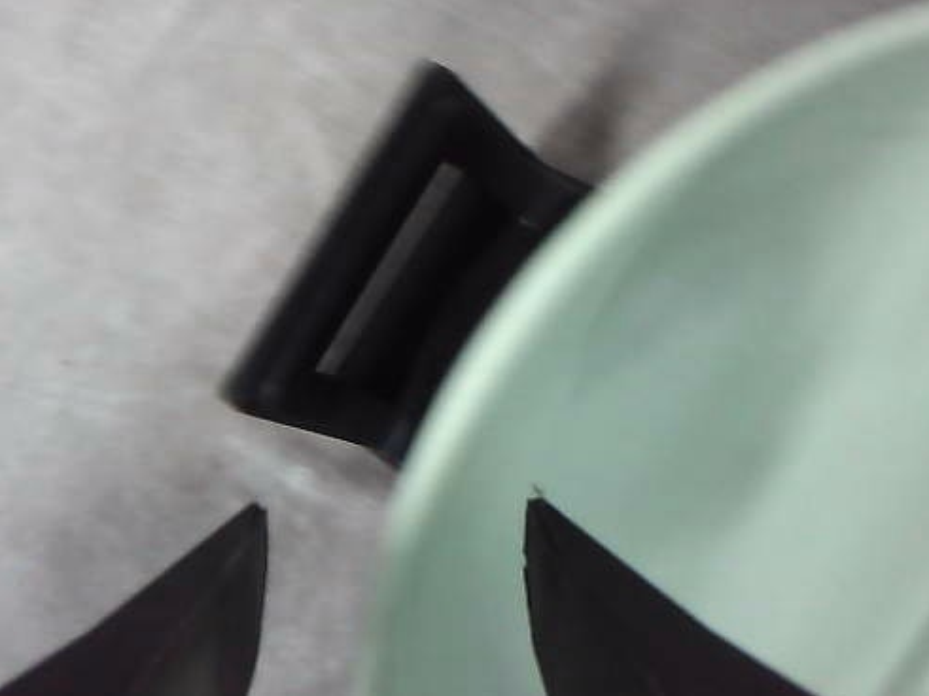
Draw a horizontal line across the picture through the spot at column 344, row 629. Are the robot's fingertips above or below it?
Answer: above
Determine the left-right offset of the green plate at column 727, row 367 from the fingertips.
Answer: 60mm to the right
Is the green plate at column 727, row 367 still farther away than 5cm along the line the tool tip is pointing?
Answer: no
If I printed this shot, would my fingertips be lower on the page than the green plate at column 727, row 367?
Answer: yes
